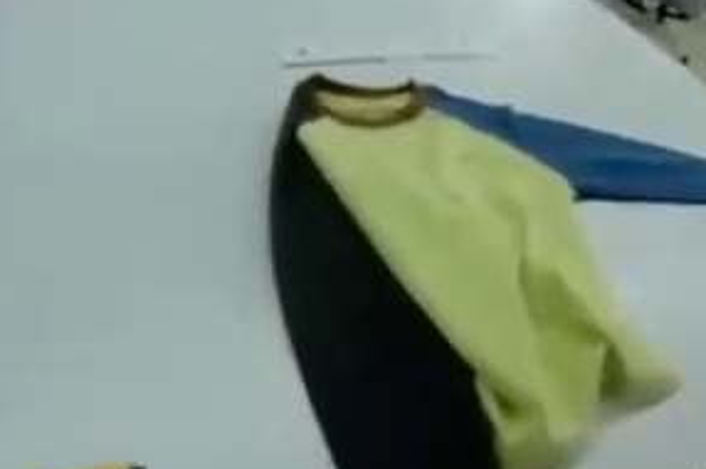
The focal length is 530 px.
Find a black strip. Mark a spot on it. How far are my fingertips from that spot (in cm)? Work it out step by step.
Where the fingertips would meet: pixel (420, 455), depth ~ 12.4 cm
Black strip: pixel (396, 406), depth ~ 31.5 cm
Forward = object depth - fingertip depth = 31.5 - 12.4 = 19.1 cm
Right of the fingertips ~ -1.9 cm
Down from the fingertips ~ 4.4 cm
Straight-line distance = sqrt(forward**2 + right**2 + down**2) = sqrt(19.1**2 + (-1.9)**2 + 4.4**2) = 19.7 cm
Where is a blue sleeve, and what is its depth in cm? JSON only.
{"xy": [603, 164], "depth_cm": 54.9}
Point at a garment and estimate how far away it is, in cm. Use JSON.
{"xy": [477, 228], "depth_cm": 40.6}
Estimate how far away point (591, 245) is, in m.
0.461
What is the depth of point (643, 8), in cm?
368.3
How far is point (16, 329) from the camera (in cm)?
28.3
